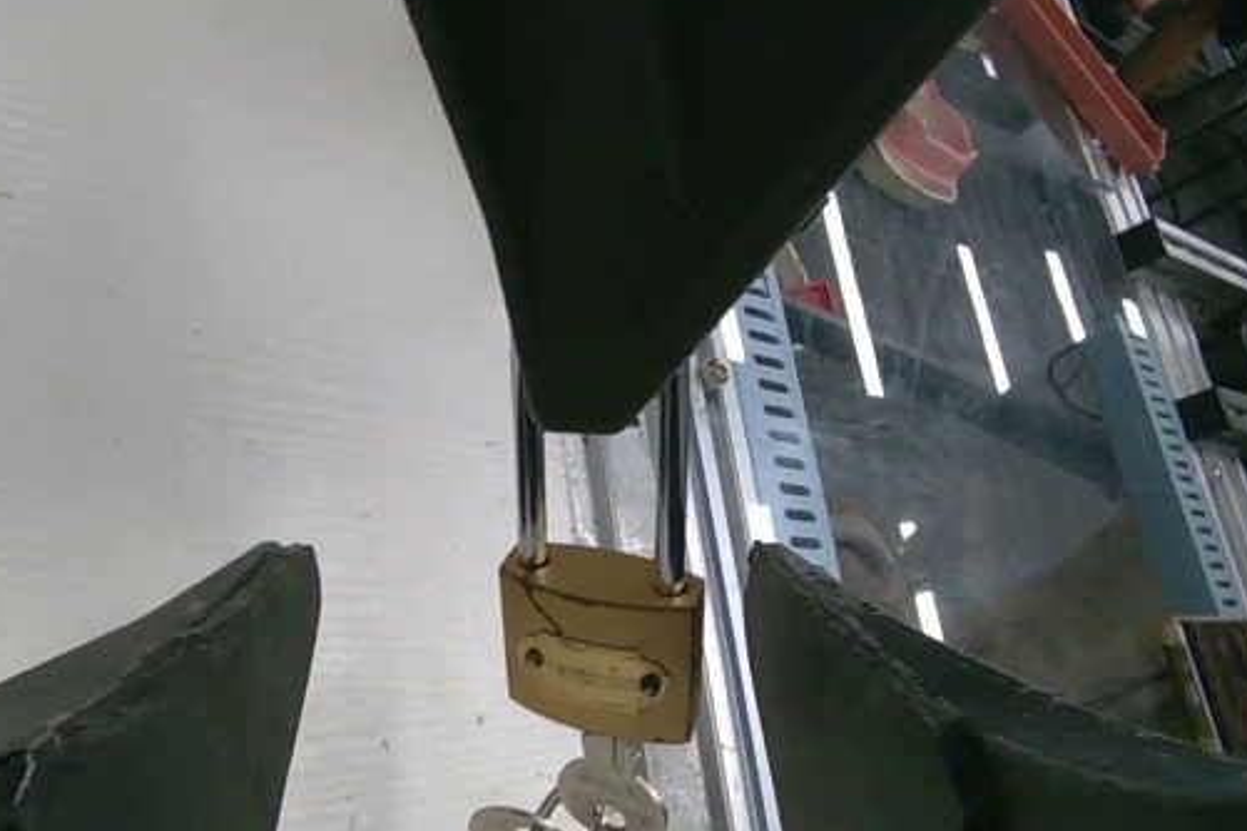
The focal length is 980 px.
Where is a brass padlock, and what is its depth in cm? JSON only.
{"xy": [601, 623], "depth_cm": 13.7}
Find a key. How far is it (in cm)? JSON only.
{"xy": [501, 829], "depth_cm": 17.4}
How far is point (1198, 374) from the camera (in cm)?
66.1
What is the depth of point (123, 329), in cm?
24.8
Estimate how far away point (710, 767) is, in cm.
30.9
